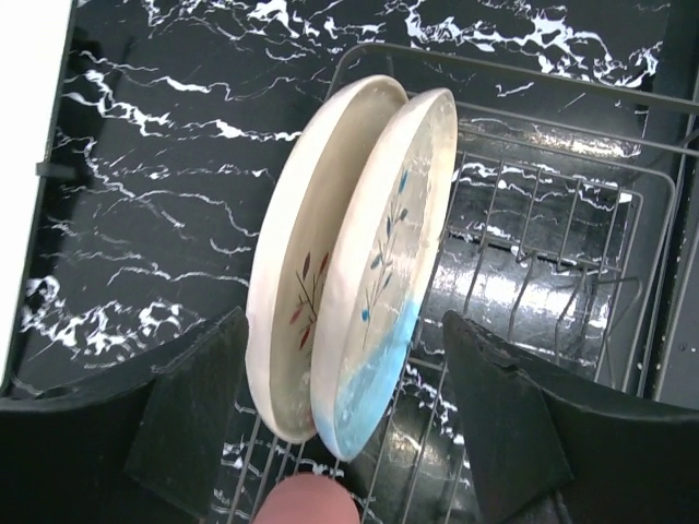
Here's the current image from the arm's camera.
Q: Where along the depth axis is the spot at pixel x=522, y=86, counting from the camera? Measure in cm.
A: 36.5 cm.
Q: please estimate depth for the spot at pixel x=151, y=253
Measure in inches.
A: 15.7 in.
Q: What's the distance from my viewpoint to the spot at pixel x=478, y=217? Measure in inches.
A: 14.1 in.
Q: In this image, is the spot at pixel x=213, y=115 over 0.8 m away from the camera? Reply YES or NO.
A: NO.
